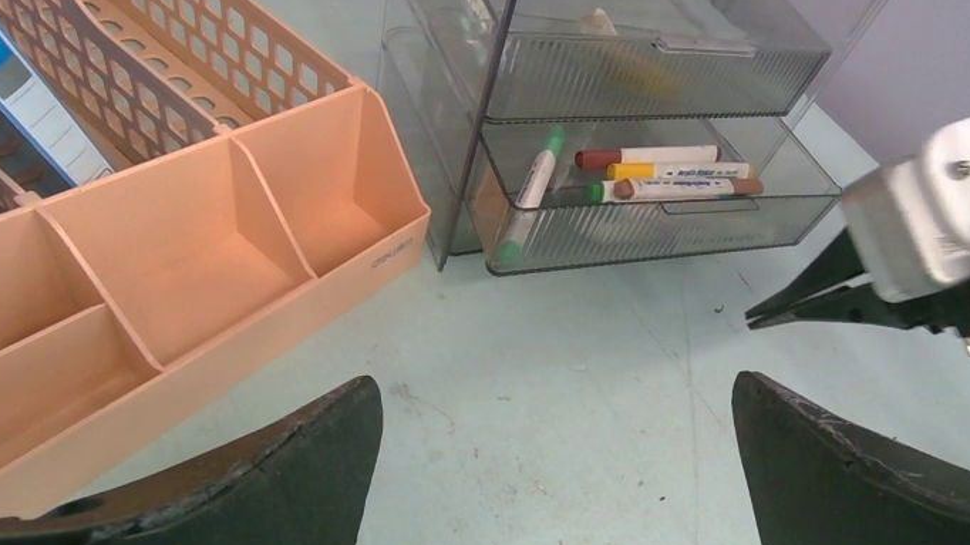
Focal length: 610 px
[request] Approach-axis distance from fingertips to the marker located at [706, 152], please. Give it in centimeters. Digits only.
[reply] 26.9
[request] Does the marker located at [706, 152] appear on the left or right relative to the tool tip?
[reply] right
